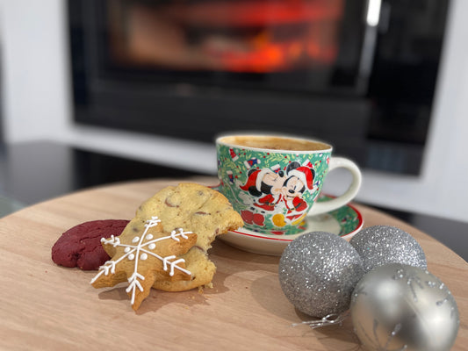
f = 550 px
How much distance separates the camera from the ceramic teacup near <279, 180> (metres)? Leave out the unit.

0.447

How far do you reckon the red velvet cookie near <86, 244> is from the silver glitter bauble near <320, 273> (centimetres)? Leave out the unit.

17.8

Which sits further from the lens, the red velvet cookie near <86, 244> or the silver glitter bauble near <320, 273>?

red velvet cookie

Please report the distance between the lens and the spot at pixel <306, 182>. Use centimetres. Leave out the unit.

45.5

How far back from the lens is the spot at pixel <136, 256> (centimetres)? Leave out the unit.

37.9

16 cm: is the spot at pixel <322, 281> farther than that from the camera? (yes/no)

Yes

